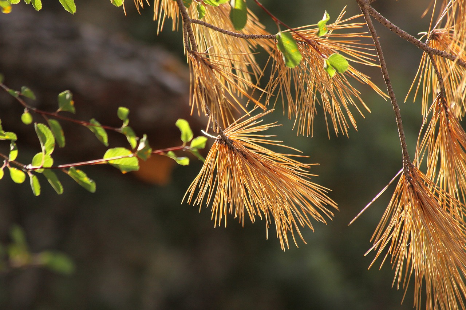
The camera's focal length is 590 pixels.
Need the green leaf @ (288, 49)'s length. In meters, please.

I'd guess 0.035 m.

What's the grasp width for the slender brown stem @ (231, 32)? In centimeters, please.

0.5 cm wide.

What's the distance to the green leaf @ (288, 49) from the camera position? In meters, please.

Roughly 0.554 m.

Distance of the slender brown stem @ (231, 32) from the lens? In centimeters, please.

I'd estimate 61.2 cm.

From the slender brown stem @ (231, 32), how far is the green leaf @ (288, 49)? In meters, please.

That's roughly 0.083 m.

